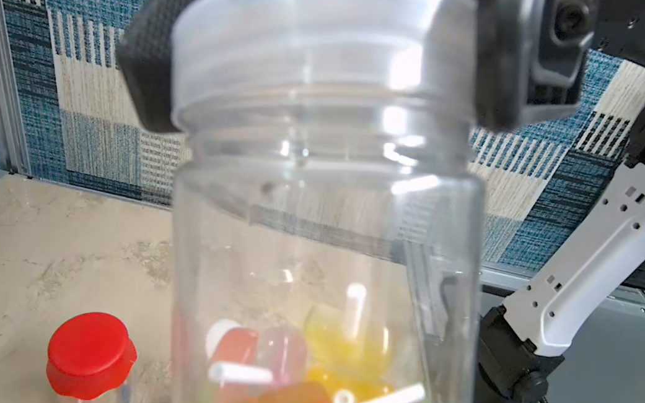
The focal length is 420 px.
Does pixel 137,261 fall at a range of less than 30 centimetres from the camera? No
Is pixel 41,176 more remote from the camera than pixel 593,252? Yes
please estimate depth for pixel 65,345 35 centimetres
Give the depth of pixel 548,400 relative to the camera. 56 centimetres
distance camera pixel 600,387 60 centimetres
What's the depth of pixel 49,264 in this frame? 55 centimetres
Distance between pixel 49,264 and pixel 137,261 please 11 centimetres
